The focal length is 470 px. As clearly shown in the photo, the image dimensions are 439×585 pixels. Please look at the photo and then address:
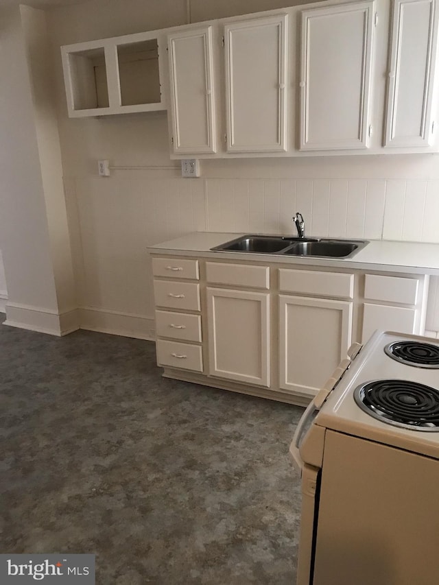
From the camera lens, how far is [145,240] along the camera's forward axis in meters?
3.82

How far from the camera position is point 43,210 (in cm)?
392

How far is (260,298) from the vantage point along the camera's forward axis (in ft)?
8.87

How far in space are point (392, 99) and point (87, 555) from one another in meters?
2.47

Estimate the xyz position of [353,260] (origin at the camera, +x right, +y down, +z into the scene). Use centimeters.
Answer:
(68, -16, 240)

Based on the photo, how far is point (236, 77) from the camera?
2740mm

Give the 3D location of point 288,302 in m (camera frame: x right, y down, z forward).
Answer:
(0.38, 0.05, 2.63)

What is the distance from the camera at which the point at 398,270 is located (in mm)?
2285

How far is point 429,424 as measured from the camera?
38.0 inches

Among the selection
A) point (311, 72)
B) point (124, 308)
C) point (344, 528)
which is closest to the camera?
point (344, 528)

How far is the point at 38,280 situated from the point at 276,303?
242 cm

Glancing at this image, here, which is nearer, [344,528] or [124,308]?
[344,528]

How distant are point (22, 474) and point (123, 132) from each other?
2522 millimetres

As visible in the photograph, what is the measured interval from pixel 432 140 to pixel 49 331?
3348 mm

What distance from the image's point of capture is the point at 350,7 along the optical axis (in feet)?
7.79

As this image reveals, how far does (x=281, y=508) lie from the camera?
2004 mm

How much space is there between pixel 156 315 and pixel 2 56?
2.46m

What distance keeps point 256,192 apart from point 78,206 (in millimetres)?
1673

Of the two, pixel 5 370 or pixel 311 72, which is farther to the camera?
pixel 5 370

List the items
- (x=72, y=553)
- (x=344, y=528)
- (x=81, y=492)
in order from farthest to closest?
(x=81, y=492) > (x=72, y=553) > (x=344, y=528)

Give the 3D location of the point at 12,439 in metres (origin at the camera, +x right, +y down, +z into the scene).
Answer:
(-1.13, 0.80, 2.59)

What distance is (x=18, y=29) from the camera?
3594mm

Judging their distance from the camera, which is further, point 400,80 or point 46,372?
point 46,372
